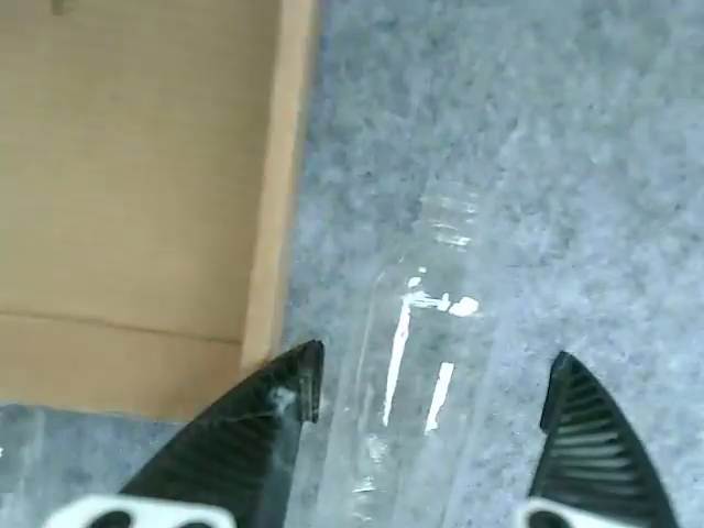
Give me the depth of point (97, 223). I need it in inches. About 5.8 in
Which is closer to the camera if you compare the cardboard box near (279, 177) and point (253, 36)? The cardboard box near (279, 177)
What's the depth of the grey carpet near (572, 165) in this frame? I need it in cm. About 14.1 cm
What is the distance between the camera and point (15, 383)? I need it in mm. About 119 mm
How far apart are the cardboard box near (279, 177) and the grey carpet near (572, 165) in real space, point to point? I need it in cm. About 8.6 cm
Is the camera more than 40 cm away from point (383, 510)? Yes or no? No
